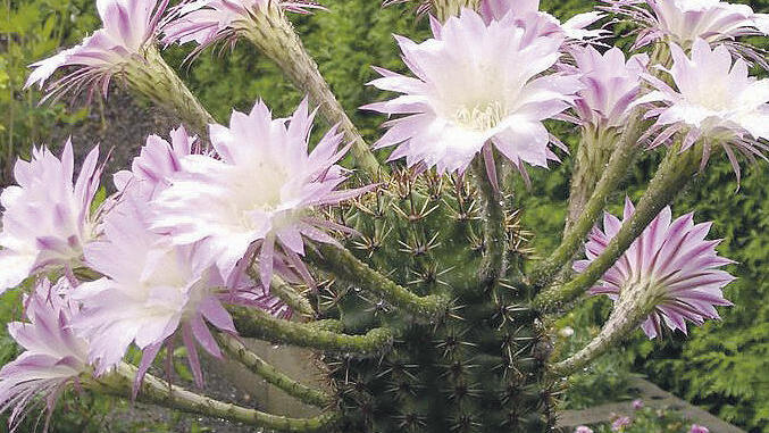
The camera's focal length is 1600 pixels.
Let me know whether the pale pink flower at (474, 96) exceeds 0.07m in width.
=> Yes
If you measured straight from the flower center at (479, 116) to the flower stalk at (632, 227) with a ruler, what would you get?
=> About 0.114m
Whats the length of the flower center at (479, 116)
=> About 0.025m
